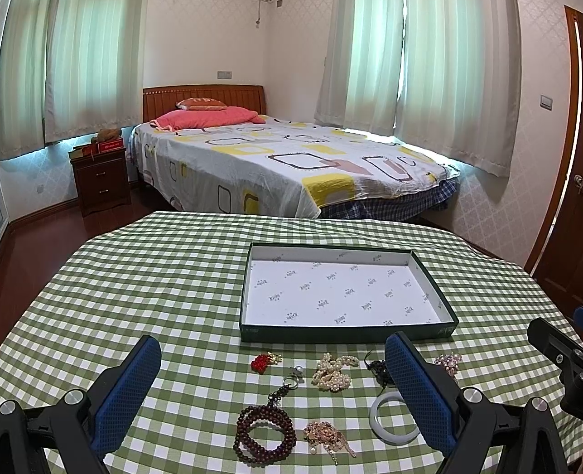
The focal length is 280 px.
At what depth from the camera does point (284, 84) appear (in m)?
2.61

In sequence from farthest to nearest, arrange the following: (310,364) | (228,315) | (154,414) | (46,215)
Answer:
(46,215)
(228,315)
(310,364)
(154,414)

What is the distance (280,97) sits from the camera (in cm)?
269.7

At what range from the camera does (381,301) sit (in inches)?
17.52

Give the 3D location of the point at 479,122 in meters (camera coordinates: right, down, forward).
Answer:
(1.205, -0.751, 1.364)

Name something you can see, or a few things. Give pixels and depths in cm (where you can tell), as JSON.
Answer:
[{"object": "empty tray", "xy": [442, 308], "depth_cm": 40.9}, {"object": "wooden bead bracelet", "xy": [265, 433]}, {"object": "checked tablecloth", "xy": [161, 283], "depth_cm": 43.7}]

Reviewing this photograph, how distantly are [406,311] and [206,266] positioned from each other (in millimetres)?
364

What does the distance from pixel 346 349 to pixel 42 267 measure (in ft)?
5.75

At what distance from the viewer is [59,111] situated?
144.8 cm

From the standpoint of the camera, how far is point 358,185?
917mm

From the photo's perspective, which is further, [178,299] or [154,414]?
[178,299]

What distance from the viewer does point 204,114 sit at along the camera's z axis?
2059mm

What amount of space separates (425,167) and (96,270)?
1.62 meters

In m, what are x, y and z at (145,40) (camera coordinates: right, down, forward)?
(-1.266, -1.828, 1.790)

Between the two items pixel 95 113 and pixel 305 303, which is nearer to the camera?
pixel 305 303

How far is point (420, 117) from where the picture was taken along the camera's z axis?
166.1 centimetres

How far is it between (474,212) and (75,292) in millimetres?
2096

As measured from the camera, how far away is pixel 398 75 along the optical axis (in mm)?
1710
